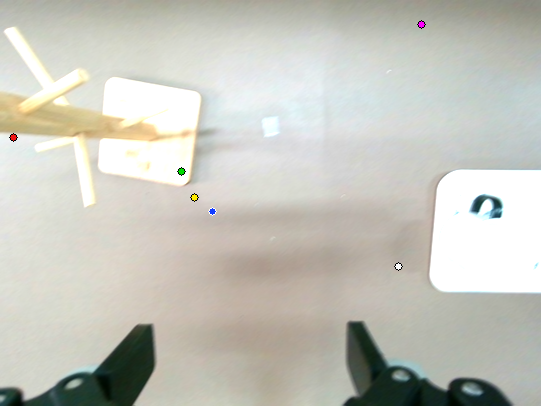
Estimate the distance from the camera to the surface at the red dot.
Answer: 58.1 centimeters
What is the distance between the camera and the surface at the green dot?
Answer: 57.2 centimeters
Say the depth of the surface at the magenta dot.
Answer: 53.0 centimeters
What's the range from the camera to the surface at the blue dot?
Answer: 59.2 centimeters
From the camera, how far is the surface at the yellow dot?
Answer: 58.8 centimeters
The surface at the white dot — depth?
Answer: 59.9 centimeters
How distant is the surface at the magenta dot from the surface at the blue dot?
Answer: 47.1 centimeters
